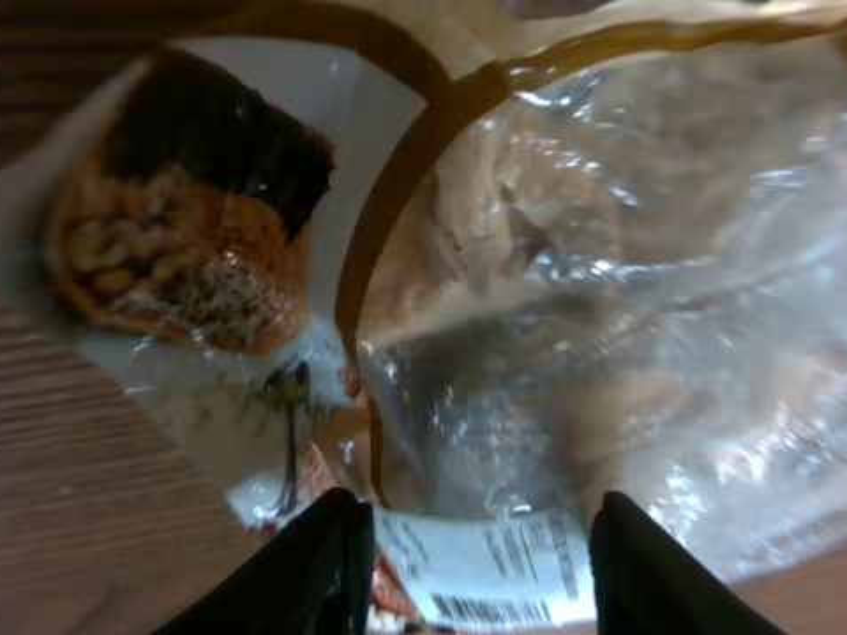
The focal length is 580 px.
- by how far is the white barcode label at [496, 575] above or below the gripper axis in the wrist cam image
- 1.5 centimetres down.
- how far left or right do the fingers have to go to be in line with the white barcode label at [496, 575]
- Looks like 0.6 centimetres to the right.
